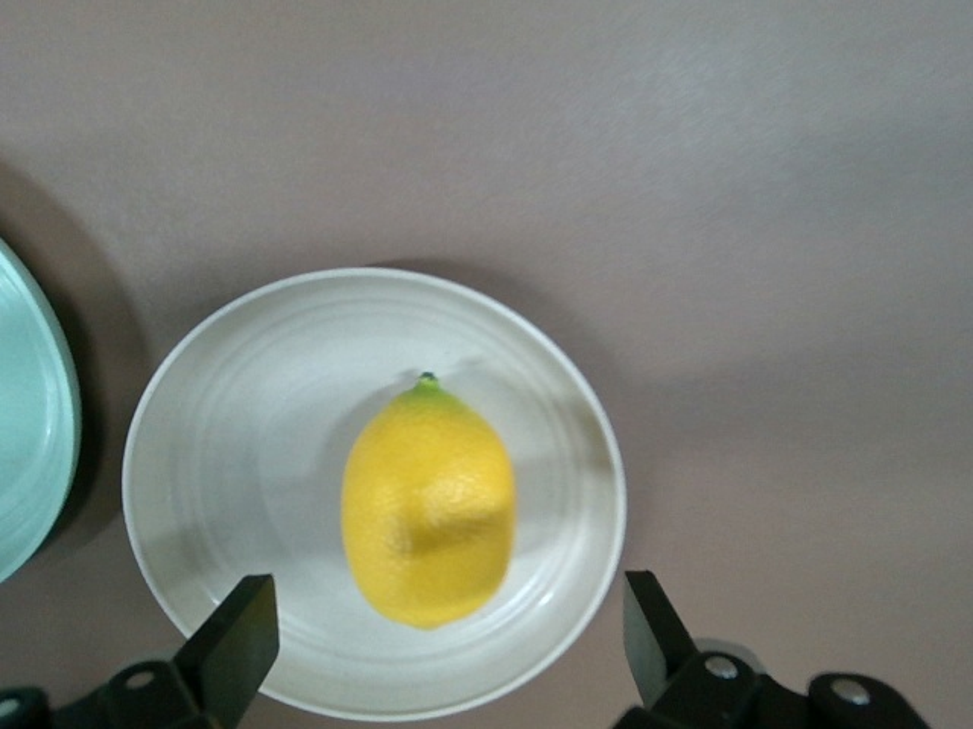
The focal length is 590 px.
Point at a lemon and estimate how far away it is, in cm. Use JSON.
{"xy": [429, 504], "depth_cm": 19.2}
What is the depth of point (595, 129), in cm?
22.2
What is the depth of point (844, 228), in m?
0.231
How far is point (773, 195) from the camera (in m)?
0.228
